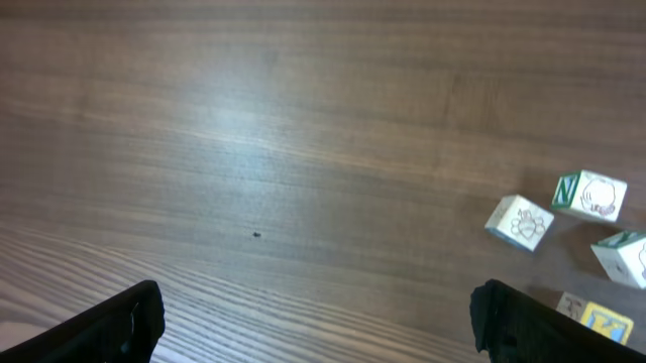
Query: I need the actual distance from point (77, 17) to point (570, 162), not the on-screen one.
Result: around 51.2 cm
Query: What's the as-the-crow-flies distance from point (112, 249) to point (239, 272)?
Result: around 13.7 cm
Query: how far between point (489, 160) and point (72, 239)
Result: around 40.8 cm
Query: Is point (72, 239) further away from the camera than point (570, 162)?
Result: yes
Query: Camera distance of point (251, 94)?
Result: around 31.5 cm
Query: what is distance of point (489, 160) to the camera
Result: around 27.3 cm
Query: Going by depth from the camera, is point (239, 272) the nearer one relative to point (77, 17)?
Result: yes
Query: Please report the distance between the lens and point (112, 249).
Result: around 32.4 cm
